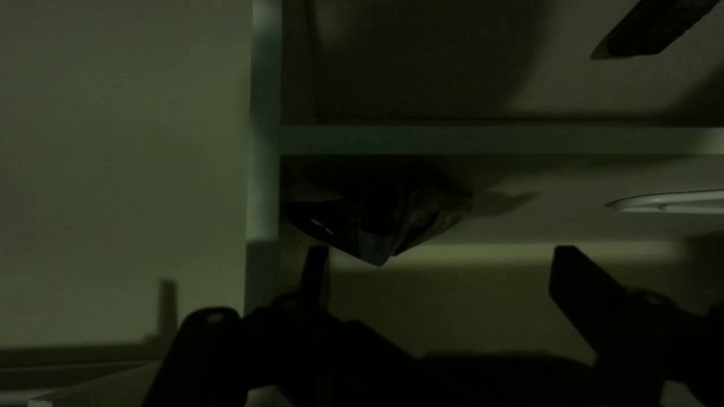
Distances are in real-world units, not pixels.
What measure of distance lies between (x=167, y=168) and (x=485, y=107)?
0.443 m

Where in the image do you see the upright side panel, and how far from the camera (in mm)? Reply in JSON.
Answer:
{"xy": [263, 169], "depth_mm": 172}

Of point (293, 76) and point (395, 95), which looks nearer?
point (293, 76)

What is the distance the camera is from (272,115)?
17.7 cm

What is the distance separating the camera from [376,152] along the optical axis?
6.82 inches

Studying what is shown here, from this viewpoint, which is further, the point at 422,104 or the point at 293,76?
the point at 422,104

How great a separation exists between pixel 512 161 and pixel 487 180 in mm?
32

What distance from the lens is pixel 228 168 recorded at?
1.865ft

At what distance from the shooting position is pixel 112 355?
525 millimetres

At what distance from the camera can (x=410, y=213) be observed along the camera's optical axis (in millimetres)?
193

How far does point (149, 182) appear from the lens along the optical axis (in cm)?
55.9

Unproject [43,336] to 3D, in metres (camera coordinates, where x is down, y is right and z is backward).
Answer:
(0.166, -0.407, -0.527)

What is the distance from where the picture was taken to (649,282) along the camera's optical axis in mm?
568

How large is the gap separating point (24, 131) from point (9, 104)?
0.128 feet

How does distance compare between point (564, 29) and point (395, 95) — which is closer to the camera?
point (564, 29)

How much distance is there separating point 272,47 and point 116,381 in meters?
0.365

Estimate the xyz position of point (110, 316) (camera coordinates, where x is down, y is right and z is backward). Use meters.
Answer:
(0.143, -0.326, -0.533)

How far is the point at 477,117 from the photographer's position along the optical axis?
23.82 inches

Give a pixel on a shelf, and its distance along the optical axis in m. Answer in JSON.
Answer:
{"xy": [509, 139], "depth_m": 0.178}
